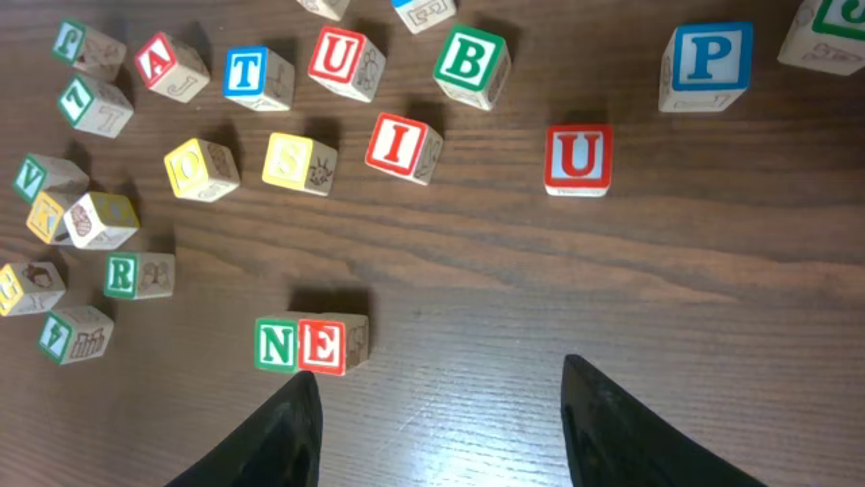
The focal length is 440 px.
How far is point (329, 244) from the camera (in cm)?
28.1
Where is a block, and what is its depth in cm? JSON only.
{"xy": [710, 48], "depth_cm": 19.1}
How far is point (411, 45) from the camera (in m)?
0.27
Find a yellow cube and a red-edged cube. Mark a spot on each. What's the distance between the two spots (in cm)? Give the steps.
Yellow cube: pixel (302, 160), depth ≈ 25.4 cm
Red-edged cube: pixel (577, 173), depth ≈ 20.7 cm
Offset in the image plane ≈ 14.5 cm
Depth offset = 25.4 - 20.7 = 4.7 cm
Total distance = sqrt(offset in the image plane^2 + depth offset^2) = sqrt(14.5^2 + 4.7^2) = 15.2 cm
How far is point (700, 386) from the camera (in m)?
0.21
